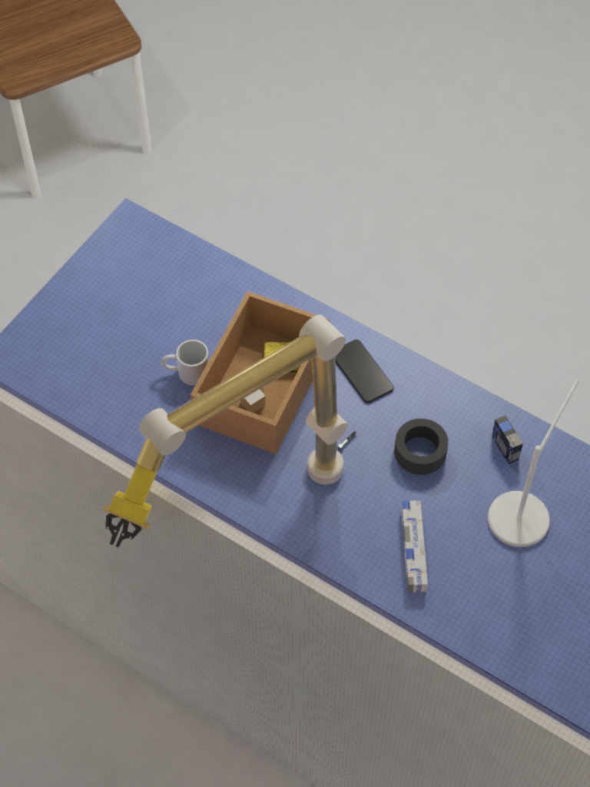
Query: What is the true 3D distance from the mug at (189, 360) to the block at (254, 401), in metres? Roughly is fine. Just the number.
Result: 0.2
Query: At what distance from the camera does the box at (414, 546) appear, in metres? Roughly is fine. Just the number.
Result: 3.1
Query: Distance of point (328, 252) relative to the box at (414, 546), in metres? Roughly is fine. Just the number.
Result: 1.6
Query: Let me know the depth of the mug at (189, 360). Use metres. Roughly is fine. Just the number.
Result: 3.4
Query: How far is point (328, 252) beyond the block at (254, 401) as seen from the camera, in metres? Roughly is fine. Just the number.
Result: 1.2
